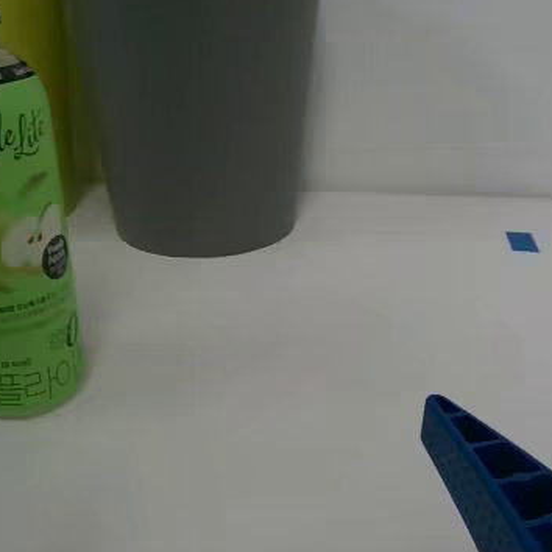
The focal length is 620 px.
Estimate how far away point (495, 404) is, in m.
0.301
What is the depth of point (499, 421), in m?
0.289
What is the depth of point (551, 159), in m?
0.554
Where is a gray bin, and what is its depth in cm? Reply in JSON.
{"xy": [197, 77], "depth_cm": 40.8}
